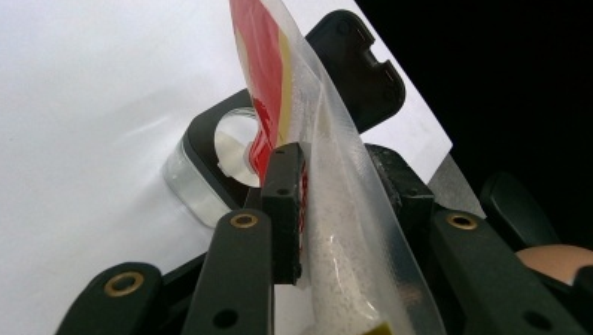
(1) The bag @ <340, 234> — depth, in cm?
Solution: 7.8 centimeters.
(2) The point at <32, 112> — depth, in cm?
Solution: 22.5 centimeters.
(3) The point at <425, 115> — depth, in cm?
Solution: 48.0 centimeters.
